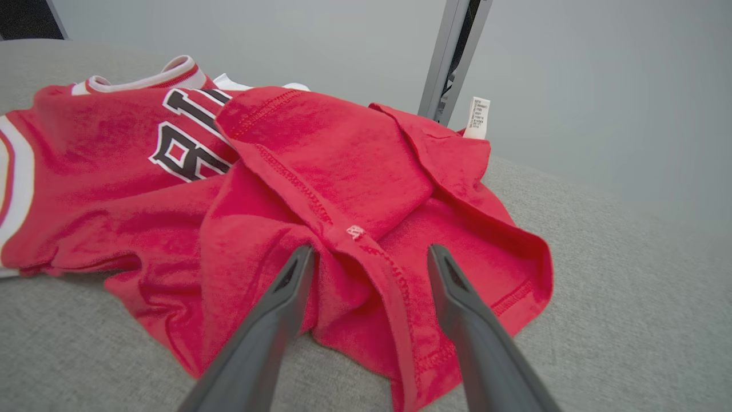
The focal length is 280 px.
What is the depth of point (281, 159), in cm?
14.2
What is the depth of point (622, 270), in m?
0.188
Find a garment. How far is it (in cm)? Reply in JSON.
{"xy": [179, 199], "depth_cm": 13.1}
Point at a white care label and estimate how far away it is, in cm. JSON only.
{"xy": [476, 127], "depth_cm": 23.0}
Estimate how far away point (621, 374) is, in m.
0.132
